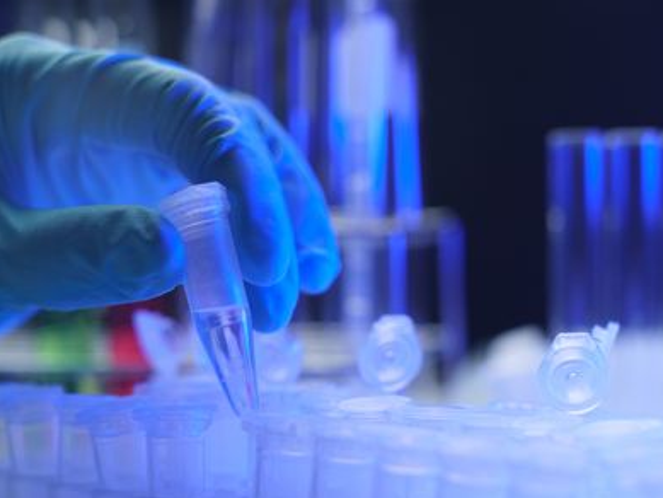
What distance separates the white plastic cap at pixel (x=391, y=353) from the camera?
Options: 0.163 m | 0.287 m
0.287 m
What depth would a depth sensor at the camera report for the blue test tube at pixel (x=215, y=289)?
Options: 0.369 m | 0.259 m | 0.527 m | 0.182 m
0.259 m
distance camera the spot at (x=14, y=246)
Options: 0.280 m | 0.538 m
0.280 m
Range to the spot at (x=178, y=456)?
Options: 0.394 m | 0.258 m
0.258 m
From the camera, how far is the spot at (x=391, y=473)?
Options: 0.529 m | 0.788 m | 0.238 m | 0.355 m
0.238 m
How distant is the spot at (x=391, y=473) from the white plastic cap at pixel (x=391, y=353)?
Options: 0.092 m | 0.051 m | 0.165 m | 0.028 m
0.051 m
